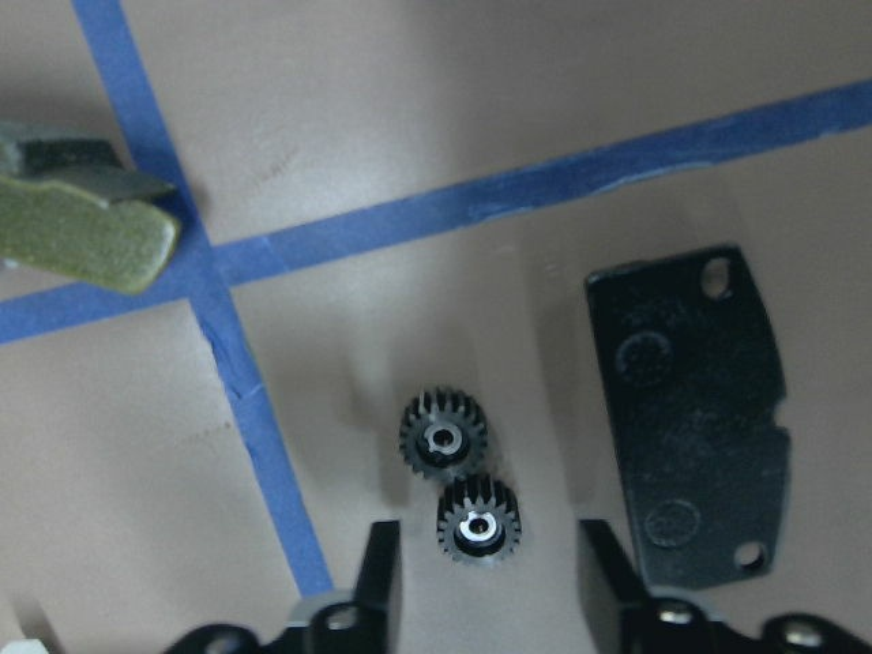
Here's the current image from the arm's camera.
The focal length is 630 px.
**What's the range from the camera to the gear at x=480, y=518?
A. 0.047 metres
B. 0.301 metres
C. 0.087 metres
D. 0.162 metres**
D

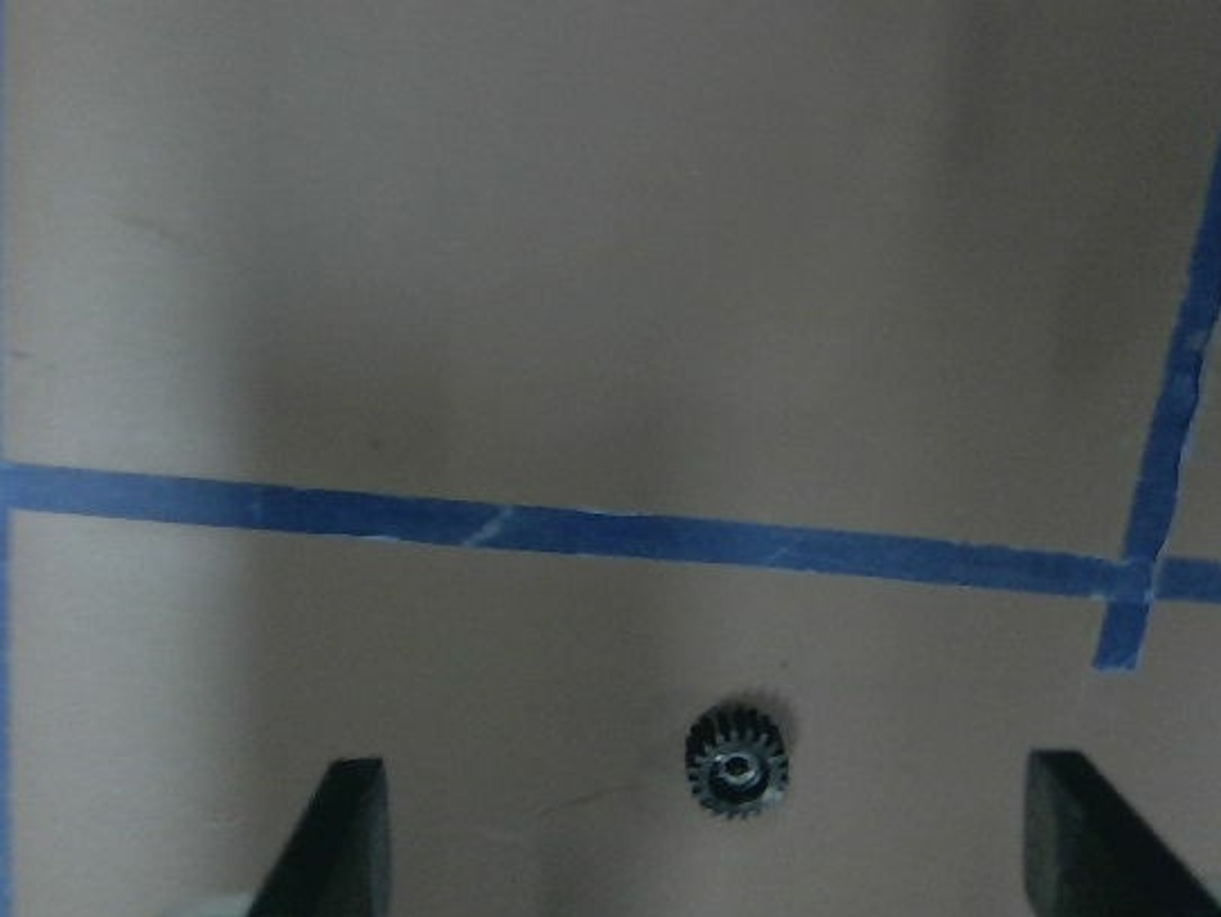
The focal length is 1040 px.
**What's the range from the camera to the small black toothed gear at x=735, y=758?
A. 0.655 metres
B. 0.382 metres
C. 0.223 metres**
C

